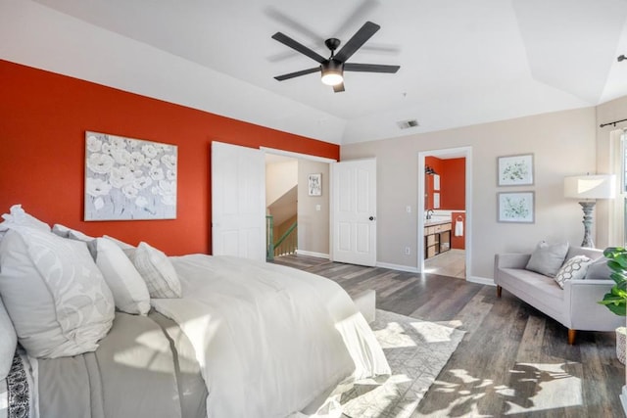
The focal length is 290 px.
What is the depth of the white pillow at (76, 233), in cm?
183.4
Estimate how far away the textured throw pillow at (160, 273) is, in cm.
164.5
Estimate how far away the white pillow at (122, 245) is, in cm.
191.7
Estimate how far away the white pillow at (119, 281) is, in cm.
144.1
